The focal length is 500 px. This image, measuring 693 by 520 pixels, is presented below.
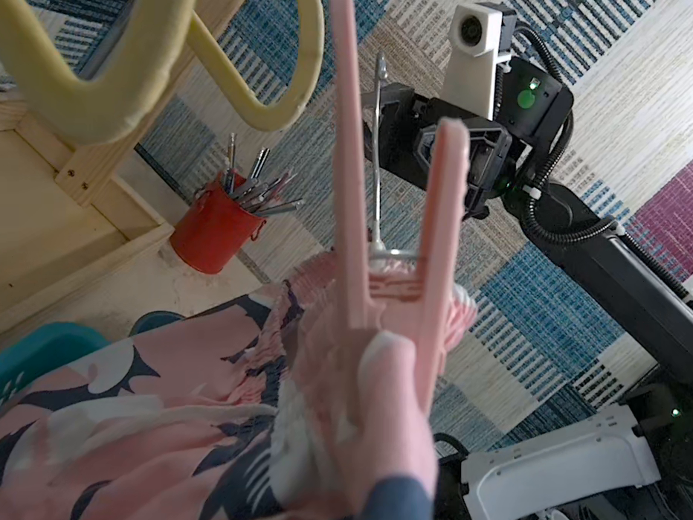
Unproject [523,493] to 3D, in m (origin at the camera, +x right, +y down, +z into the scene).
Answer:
(0.184, 0.222, 0.520)

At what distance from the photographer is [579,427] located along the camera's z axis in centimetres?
51.9

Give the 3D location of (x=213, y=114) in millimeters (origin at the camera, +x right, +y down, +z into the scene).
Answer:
(-193, -204, 749)

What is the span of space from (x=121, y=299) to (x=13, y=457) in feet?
1.091

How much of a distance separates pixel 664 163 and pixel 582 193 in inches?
4.70

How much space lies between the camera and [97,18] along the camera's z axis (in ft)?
2.387

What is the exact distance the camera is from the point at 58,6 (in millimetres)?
668

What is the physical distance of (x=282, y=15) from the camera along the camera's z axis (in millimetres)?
703

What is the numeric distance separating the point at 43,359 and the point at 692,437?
53.9cm

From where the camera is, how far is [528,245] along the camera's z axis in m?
0.726

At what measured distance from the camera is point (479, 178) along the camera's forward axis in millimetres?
394

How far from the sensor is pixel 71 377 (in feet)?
0.996

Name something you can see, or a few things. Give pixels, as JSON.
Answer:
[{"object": "pink clothespin", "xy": [440, 240]}]

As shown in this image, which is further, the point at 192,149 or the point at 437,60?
the point at 192,149

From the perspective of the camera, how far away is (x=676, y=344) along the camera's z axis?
0.456m

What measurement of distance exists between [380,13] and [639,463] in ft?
1.989

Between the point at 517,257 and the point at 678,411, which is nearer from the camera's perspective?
the point at 678,411
